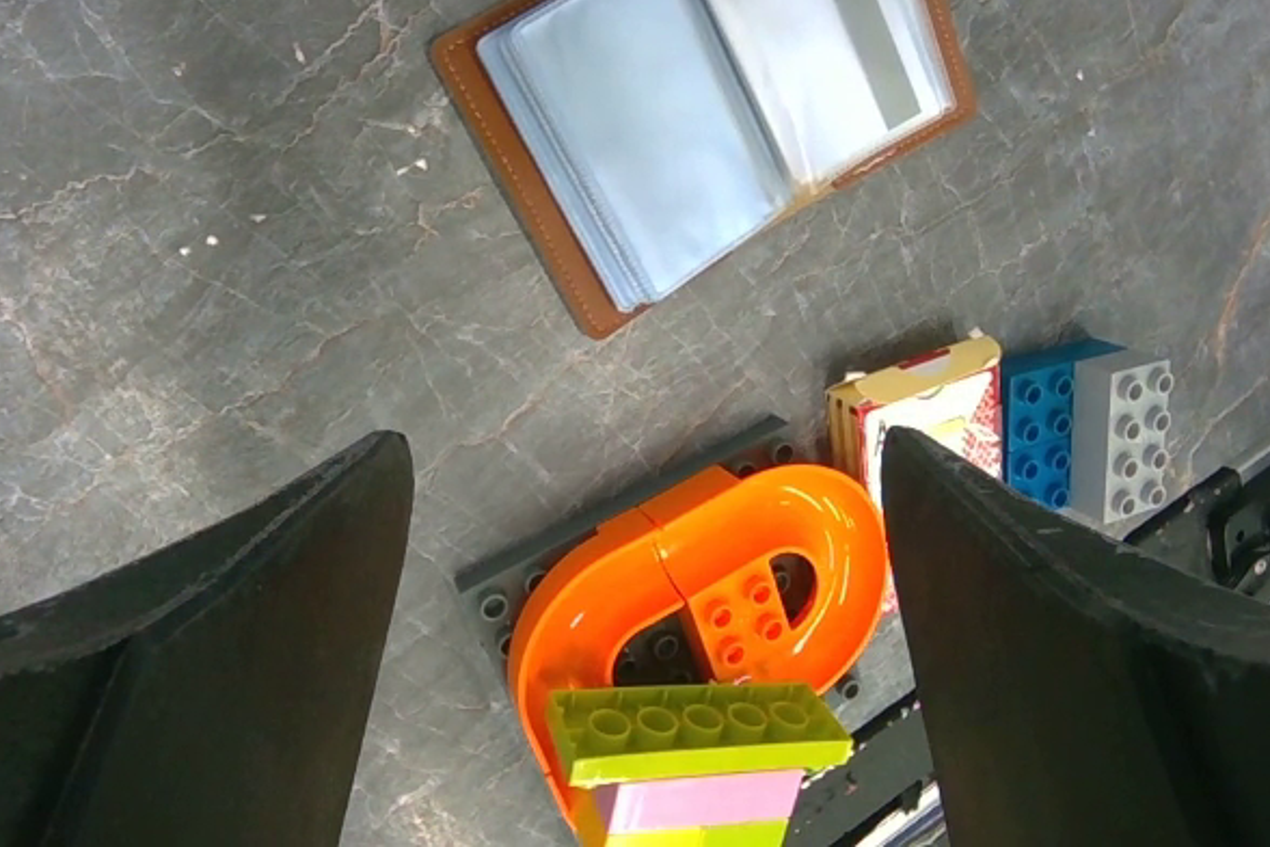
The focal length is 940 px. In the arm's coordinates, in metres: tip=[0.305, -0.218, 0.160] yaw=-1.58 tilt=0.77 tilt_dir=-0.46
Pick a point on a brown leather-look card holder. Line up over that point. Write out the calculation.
Brown leather-look card holder: pixel (597, 316)
Spot straight below the gripper: (455, 304)
Offset right in the picture ~ 0.044 m
Offset up in the picture ~ -0.007 m
Picture right, in the arm's axes = (cos(yaw), sin(yaw)) = (cos(-1.58), sin(-1.58)) = (-0.009, -1.000)
Picture up, in the arm's axes = (-sin(yaw), cos(yaw)) = (1.000, -0.009)
Move = offset right * picture right + offset up * picture up = 0.044 * (-0.009, -1.000) + (-0.007) * (1.000, -0.009) = (-0.007, -0.044) m
Target = tip + move = (0.305, -0.218) + (-0.007, -0.044) = (0.298, -0.262) m
Length of the move = sqrt((-0.007)**2 + (-0.044)**2) = 0.045 m
Lined up already (within 0.02 m)? 0.045 >= 0.02, so no
